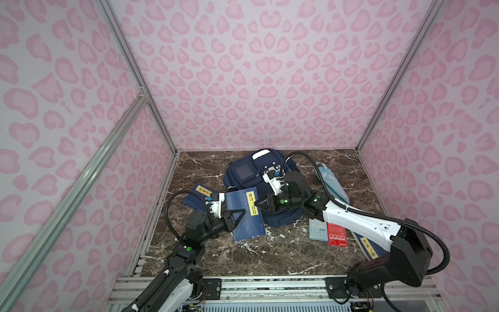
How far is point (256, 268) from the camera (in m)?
0.802
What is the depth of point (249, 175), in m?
1.047
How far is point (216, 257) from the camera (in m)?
0.829
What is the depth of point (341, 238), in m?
0.865
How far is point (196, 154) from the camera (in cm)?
121.9
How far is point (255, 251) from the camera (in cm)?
84.4
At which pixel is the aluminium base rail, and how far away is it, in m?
(310, 288), 0.764 m
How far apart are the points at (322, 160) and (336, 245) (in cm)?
50.5
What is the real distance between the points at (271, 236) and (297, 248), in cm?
12.2
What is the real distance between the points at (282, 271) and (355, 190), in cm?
57.2
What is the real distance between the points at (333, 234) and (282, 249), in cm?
24.2
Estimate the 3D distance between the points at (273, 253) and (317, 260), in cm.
18.6
